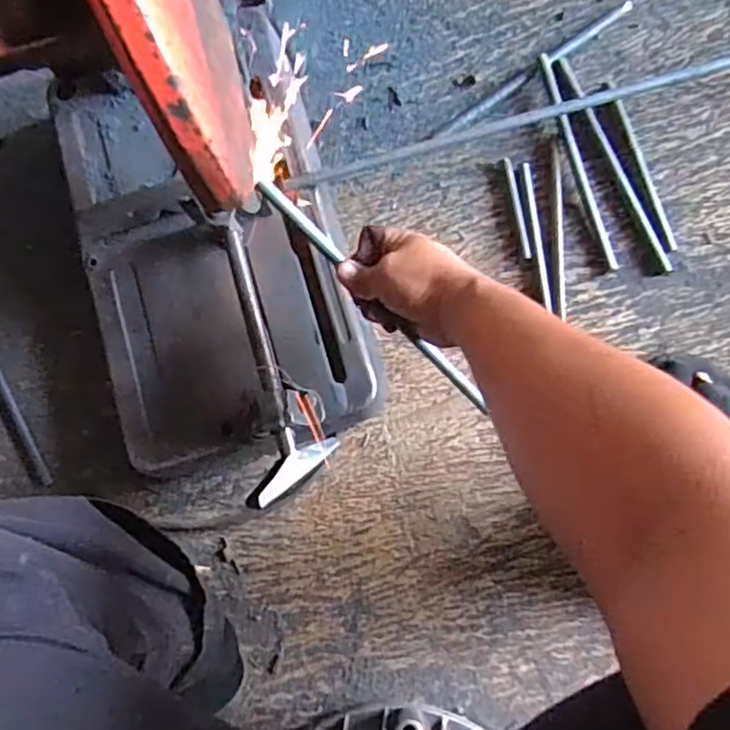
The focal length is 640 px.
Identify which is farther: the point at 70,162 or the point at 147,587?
the point at 70,162

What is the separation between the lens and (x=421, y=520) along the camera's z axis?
653mm

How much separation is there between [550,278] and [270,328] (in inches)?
11.38

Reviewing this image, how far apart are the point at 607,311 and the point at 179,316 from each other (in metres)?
0.434

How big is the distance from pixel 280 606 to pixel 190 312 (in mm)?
310

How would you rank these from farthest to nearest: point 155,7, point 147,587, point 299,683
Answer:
point 299,683
point 147,587
point 155,7

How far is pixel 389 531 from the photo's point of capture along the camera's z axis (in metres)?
0.653

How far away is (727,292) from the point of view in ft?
2.139

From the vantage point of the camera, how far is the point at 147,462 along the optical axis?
2.013 feet

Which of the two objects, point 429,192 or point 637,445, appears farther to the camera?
point 429,192

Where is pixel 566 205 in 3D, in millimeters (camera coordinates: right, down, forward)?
(210, -166, 675)

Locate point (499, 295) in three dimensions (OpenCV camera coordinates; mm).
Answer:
(84, -43, 404)

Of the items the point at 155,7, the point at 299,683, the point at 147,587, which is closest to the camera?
the point at 155,7

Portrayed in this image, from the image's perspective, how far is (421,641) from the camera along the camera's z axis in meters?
0.638

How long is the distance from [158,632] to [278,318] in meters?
0.293

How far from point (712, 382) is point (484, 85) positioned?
38.8 cm

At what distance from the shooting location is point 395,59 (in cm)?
71.9

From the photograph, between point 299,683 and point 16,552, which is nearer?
point 16,552

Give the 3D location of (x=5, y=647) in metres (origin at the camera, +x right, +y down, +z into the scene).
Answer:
(-0.175, 0.137, 0.310)

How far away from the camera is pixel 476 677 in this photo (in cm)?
62.9

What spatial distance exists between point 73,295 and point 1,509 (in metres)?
0.335

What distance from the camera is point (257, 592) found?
65.7 centimetres

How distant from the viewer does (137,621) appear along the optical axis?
480mm
